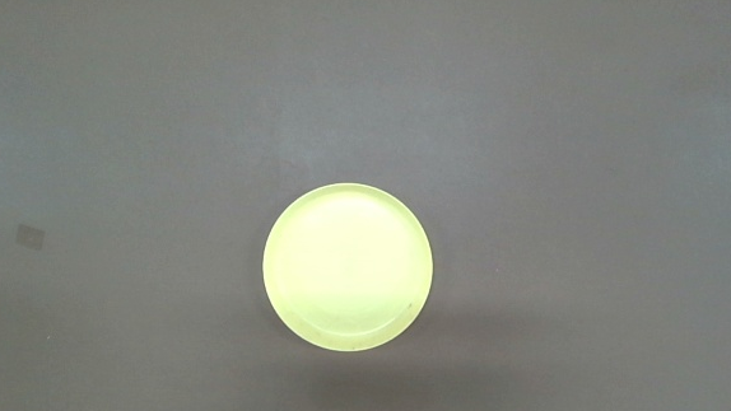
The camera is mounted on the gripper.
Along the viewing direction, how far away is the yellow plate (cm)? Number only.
56

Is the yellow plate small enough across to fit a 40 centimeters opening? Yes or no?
Yes.

